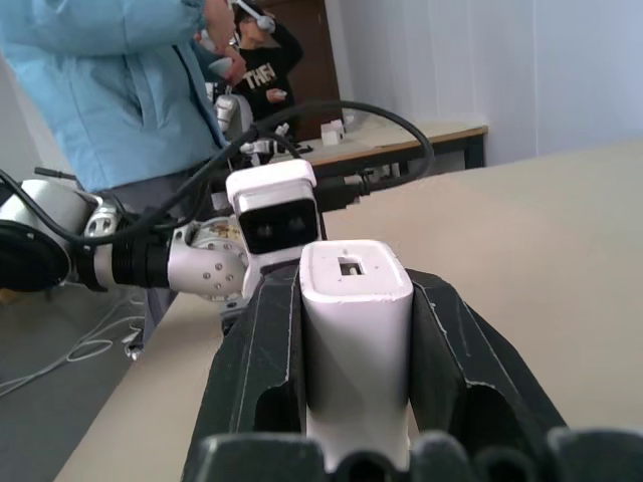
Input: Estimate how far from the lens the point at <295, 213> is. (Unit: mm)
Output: ~225mm
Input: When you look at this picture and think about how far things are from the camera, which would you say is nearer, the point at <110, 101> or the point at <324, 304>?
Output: the point at <324, 304>
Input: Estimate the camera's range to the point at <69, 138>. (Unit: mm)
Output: ~898mm
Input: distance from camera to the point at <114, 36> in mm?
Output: ~807mm
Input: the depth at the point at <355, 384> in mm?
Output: ~79mm
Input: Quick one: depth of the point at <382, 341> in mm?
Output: ~76mm
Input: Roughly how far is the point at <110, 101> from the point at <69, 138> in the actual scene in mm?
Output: ~125mm
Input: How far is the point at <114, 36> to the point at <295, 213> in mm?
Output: ~814mm
